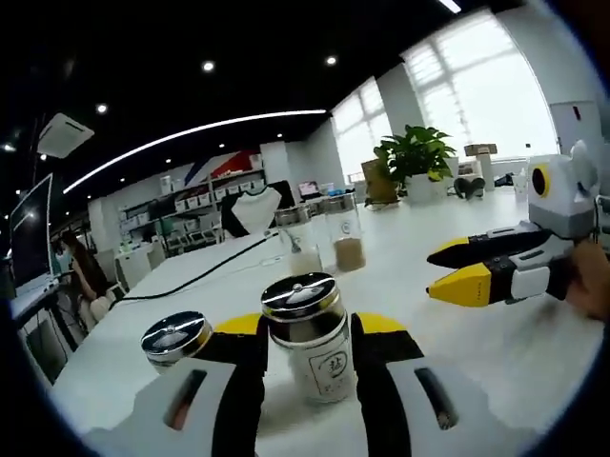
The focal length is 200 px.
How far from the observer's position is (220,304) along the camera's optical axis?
0.289 m

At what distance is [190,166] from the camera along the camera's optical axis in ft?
15.100

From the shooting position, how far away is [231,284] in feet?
1.227

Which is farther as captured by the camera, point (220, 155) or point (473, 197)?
point (220, 155)

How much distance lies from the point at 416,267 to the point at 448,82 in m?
2.613

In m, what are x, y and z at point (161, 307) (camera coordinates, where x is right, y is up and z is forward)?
(-0.299, -0.161, 0.293)

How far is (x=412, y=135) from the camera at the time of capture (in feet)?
2.545

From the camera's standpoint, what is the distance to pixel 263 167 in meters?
4.964

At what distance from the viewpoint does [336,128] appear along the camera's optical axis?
157.89 inches

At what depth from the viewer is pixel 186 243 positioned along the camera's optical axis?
12.948 feet

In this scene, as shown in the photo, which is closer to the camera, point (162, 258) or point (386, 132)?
point (386, 132)

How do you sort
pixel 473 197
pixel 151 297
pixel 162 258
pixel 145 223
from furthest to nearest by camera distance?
1. pixel 145 223
2. pixel 162 258
3. pixel 473 197
4. pixel 151 297

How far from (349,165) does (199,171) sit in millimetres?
3874

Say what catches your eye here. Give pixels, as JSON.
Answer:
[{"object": "counter", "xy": [534, 352]}]

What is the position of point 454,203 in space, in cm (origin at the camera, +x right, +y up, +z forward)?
(56.1, 9.1, 64.1)

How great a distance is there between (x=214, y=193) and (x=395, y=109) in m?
4.331

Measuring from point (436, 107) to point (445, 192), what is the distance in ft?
6.486

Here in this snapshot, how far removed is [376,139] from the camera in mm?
3060
